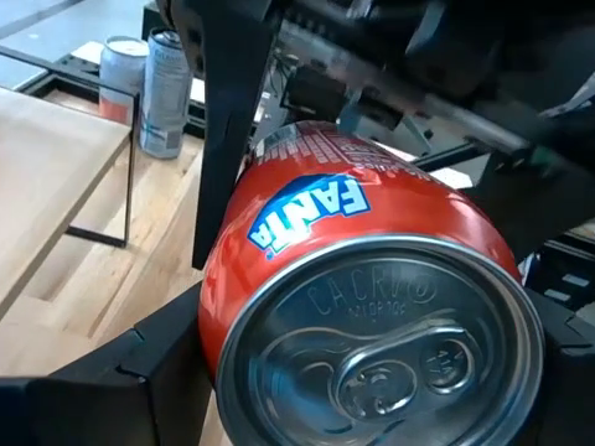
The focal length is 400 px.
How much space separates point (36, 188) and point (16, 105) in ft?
0.325

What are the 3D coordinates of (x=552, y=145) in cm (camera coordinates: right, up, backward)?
(8.4, 2.6, -13.4)

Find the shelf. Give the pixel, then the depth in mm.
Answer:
(3,211), 234 mm

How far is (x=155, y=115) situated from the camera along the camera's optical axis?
1.654 ft

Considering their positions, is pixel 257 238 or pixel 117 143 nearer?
pixel 257 238

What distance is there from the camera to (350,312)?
0.067 m

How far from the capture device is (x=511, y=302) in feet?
0.221

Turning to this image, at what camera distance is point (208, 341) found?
7.5 centimetres

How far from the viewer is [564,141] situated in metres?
0.131

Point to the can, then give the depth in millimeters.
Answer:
[373,297], 66 millimeters

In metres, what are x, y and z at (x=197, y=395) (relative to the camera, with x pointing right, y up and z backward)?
(-0.021, -0.035, -0.081)

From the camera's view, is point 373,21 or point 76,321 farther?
point 76,321

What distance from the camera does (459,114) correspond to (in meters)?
0.133

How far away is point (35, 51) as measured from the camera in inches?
85.42

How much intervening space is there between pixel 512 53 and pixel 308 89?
17.58 inches

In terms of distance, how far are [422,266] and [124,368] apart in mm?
48

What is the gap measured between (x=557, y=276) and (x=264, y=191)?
0.781 metres

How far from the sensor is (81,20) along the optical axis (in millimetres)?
2609

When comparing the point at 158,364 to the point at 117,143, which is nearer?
the point at 158,364
